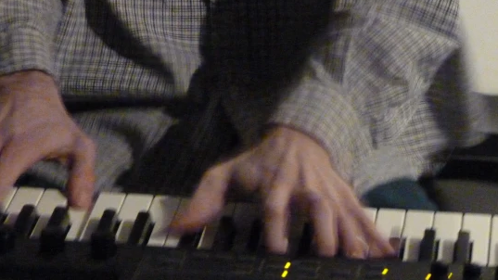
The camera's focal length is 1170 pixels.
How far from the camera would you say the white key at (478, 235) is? 37.4 inches
